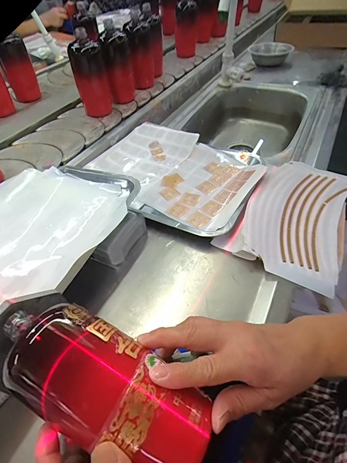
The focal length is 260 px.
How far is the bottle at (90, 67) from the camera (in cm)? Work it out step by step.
Endpoints: (78, 27), (100, 117)
Physical size: about 24.1 cm
Size in pixels = sqrt((100 - 78)^2 + (117 - 27)^2) = 93 px
Depth = focal length * physical size / size in pixels = 260 * 24.1 / 93 = 67.4 cm
